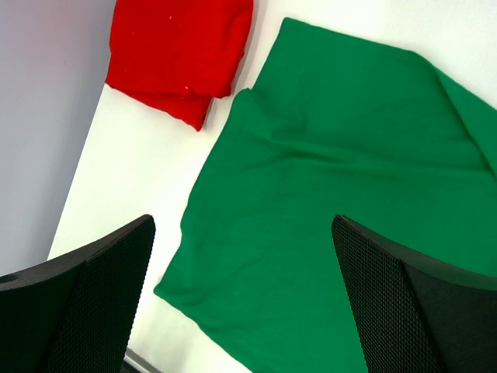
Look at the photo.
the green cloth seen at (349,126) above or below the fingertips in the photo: above
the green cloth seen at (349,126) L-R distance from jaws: right by 0.127 metres
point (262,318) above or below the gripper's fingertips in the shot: below
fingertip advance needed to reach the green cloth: 0.212 metres
